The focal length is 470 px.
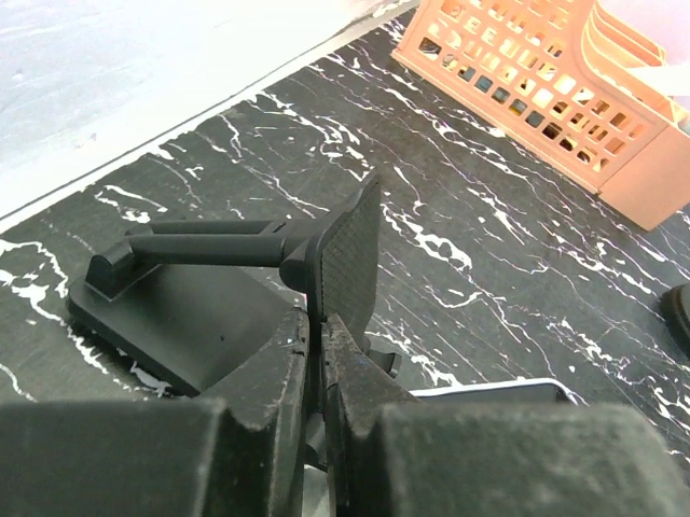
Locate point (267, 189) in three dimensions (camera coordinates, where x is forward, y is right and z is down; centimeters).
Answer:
(29.0, -4.9, -4.3)

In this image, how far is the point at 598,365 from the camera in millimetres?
318

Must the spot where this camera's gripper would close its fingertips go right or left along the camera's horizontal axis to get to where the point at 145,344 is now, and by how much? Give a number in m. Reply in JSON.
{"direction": "left", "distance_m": 0.069}

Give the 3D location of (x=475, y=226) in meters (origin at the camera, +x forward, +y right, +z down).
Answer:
(0.359, 0.099, -0.024)

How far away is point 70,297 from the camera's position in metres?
0.181

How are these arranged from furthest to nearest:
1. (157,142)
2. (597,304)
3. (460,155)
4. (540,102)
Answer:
(540,102), (460,155), (597,304), (157,142)

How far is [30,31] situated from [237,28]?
158mm

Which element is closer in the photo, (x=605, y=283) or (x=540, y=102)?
(x=605, y=283)

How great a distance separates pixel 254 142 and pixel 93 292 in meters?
0.163

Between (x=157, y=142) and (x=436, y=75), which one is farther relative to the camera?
(x=436, y=75)

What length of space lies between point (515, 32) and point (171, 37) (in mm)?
324

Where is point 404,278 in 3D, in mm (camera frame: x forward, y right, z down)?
(291, 37, 12)

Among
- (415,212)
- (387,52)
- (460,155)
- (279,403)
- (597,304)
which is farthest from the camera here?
(387,52)

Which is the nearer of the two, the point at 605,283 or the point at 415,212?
the point at 415,212

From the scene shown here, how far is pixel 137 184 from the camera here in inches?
9.79

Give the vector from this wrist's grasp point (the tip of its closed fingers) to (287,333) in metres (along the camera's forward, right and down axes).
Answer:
(-0.031, -0.005, 0.000)

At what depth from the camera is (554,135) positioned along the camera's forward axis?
486mm

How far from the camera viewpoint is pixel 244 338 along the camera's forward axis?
0.661 feet

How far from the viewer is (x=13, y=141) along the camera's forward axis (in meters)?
0.203

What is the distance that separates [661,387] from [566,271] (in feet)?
0.331

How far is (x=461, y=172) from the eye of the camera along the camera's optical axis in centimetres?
40.2

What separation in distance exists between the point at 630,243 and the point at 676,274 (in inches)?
2.06

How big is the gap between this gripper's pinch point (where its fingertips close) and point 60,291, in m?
0.123

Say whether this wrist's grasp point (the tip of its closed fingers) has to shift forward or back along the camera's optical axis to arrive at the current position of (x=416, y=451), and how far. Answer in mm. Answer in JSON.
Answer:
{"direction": "back", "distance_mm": 117}

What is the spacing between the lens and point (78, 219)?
0.723 feet

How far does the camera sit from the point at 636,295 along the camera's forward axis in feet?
1.302

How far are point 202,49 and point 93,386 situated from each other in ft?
0.712
